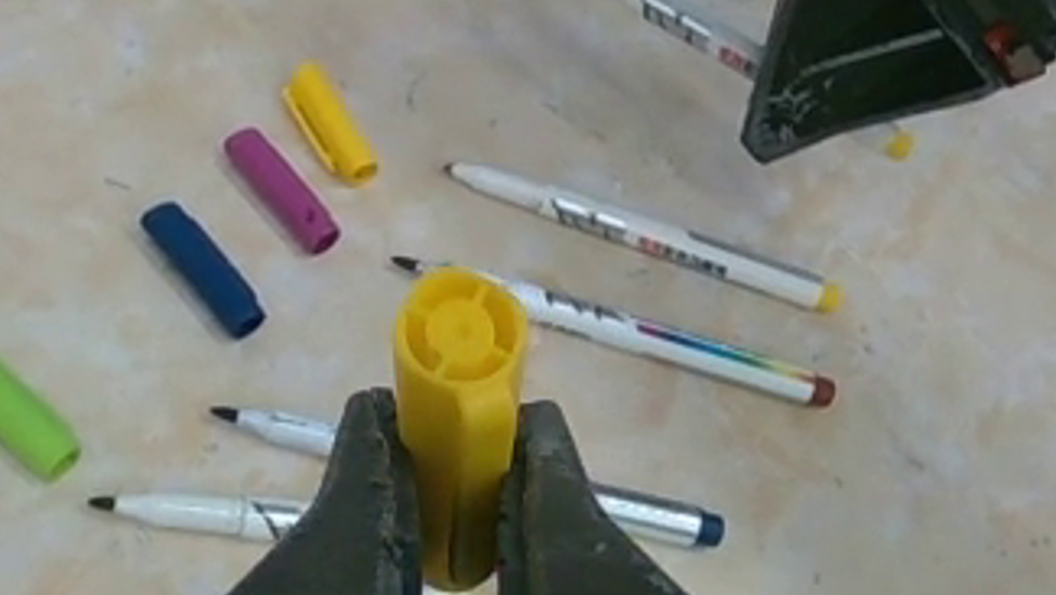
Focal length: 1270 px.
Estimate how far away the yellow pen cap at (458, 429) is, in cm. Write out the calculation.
Physical span: about 1.1 cm
Endpoints: (401, 429), (515, 429)
Span in the image = 515 - 401 = 114 px
Distance from the camera = focal length * physical span / span in the image = 1270 * 1.1 / 114 = 12.3 cm
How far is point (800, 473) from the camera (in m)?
0.363
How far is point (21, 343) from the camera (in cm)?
31.4
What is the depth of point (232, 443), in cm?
31.4
